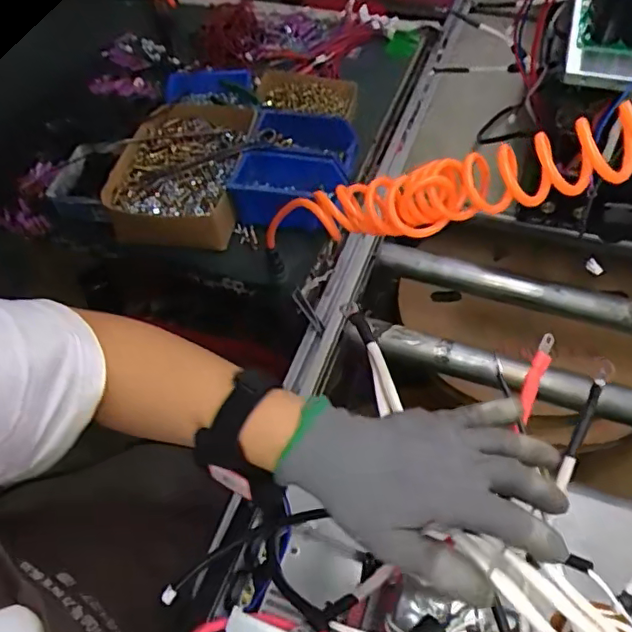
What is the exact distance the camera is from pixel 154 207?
823mm

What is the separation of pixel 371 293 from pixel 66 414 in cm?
82.9

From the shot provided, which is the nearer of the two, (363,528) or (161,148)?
(363,528)

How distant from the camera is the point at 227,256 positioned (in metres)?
0.830

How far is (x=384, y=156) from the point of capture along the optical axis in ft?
3.231

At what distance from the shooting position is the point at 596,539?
61.3 cm

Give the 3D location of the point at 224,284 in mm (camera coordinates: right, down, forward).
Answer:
(-129, -44, 796)

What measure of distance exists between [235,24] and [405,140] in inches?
14.32

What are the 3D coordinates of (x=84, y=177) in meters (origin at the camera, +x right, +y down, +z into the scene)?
(-0.344, -0.206, 0.841)

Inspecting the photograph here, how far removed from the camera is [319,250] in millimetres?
805

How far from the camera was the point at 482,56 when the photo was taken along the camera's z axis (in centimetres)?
118.6

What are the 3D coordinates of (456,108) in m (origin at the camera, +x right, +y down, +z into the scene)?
(0.246, -0.363, 0.989)

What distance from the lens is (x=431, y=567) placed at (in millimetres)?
320

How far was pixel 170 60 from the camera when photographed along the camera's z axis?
3.342 ft

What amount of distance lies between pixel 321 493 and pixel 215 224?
52.5cm

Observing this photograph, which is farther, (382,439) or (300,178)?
(300,178)

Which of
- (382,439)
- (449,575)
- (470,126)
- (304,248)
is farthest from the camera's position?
(470,126)

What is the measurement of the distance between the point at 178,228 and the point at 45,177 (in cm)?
23.1

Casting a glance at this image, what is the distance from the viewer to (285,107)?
965 mm

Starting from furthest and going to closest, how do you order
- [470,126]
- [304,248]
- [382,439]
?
[470,126]
[304,248]
[382,439]

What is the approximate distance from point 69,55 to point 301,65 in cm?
41.4

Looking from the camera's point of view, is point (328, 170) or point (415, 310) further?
point (415, 310)

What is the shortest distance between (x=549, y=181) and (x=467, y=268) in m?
0.377
